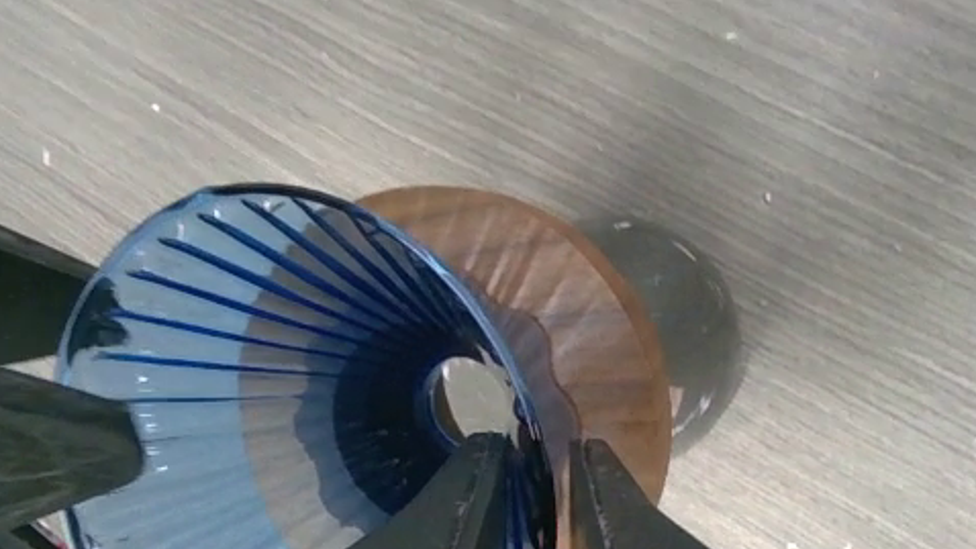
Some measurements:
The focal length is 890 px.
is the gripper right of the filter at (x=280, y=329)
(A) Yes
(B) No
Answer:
A
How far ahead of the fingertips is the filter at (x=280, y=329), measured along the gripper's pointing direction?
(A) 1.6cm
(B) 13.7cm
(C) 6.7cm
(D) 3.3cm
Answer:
D
